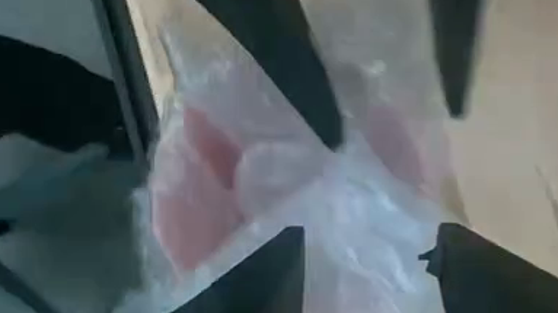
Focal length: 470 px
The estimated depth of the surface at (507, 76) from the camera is two hundred seventeen millimetres.
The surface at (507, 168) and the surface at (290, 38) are one hundred forty-four millimetres apart.
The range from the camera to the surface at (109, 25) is two hundred seventy millimetres.
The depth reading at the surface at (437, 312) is two hundred twenty millimetres.
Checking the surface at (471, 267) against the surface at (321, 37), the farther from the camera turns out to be the surface at (321, 37).
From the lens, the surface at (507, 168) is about two hundred sixteen millimetres away.
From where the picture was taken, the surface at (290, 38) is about one hundred twenty-five millimetres away.
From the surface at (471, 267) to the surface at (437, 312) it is one hundred fifty-four millimetres.
